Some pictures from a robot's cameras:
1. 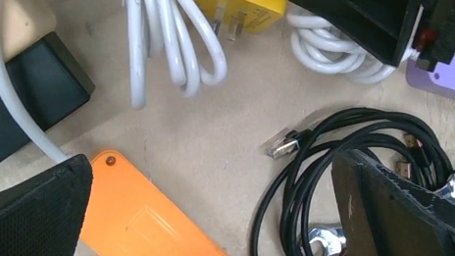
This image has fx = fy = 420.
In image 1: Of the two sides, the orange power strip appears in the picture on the left.
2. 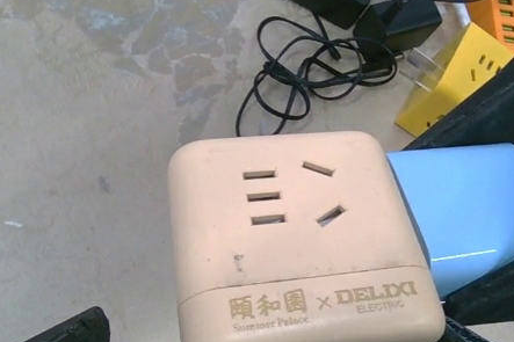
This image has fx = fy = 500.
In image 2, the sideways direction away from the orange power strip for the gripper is left.
